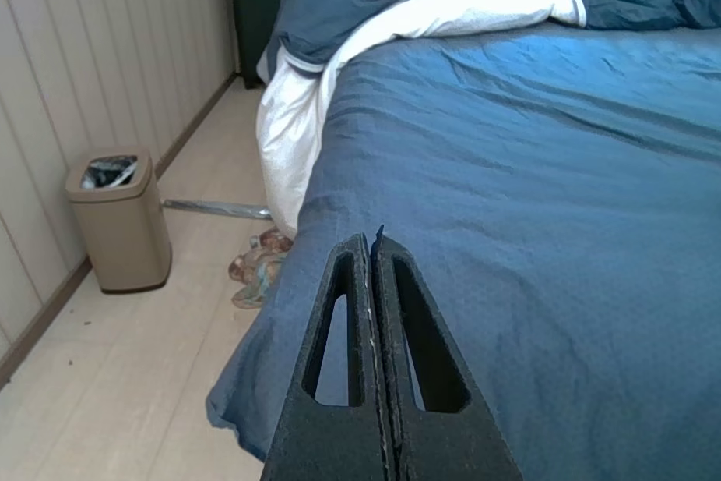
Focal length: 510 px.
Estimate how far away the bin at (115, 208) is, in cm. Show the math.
Physical span ≈ 29.7 cm
Edge pixels: (102, 149), (135, 291)
Span in pixels = √((135 - 102)² + (291 - 149)²) = 146 px
Distance from the camera = focal length · physical span / span in pixels = 510 · 29.7 / 146 = 103.7 cm
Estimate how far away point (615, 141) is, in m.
0.55
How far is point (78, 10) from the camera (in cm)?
102.7
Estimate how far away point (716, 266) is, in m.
0.40
